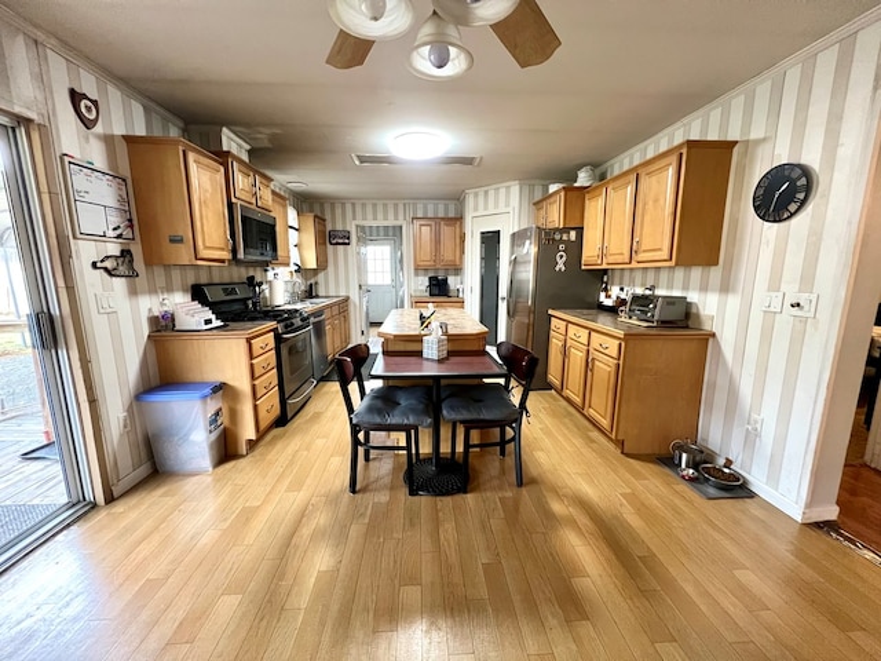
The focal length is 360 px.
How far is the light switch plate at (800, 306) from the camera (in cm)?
189.6
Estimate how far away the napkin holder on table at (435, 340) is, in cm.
227.1
